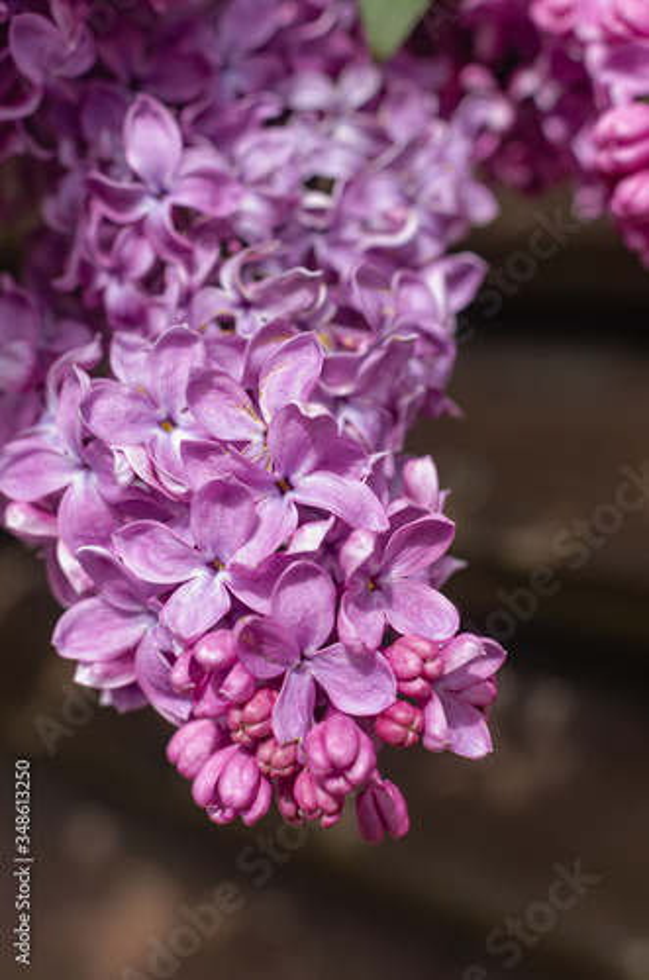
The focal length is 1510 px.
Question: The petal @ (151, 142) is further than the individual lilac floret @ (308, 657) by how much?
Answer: 1.3 inches

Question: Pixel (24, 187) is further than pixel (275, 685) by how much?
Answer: 2.3 inches

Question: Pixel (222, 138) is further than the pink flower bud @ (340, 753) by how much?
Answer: 2.0 inches

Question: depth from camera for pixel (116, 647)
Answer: 7.0 inches

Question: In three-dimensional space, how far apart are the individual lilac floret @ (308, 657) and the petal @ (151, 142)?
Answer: 3.0 inches

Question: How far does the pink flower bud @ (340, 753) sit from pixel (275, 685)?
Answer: 0.6 inches

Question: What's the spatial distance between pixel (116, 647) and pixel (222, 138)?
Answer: 3.0 inches

